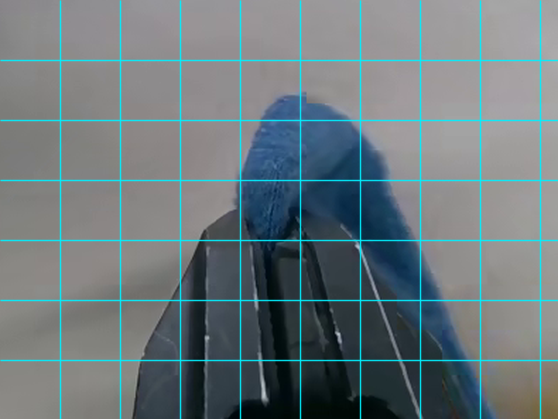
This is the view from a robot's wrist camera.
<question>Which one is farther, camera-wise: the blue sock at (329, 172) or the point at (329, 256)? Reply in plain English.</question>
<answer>Depth comparison of the blue sock at (329, 172) and the point at (329, 256): the farther is the blue sock at (329, 172).</answer>
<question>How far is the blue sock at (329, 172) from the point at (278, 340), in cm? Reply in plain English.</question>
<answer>A string stretched from the blue sock at (329, 172) to the point at (278, 340) would measure 5.0 centimeters.</answer>
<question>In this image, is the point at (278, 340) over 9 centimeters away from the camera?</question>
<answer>No</answer>
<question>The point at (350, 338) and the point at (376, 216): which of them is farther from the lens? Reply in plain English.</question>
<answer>Of the point at (350, 338) and the point at (376, 216), the one sitting further away is the point at (376, 216).</answer>
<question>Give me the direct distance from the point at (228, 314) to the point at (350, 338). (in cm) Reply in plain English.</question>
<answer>The point at (228, 314) and the point at (350, 338) are 1.4 centimeters apart.</answer>
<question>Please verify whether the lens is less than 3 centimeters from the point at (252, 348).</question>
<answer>No</answer>
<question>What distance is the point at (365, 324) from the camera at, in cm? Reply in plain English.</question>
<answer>From where the picture was taken, the point at (365, 324) is about 6.7 centimeters away.</answer>
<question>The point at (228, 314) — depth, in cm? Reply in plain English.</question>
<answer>From the viewpoint of this photo, the point at (228, 314) is 6.6 centimeters away.</answer>
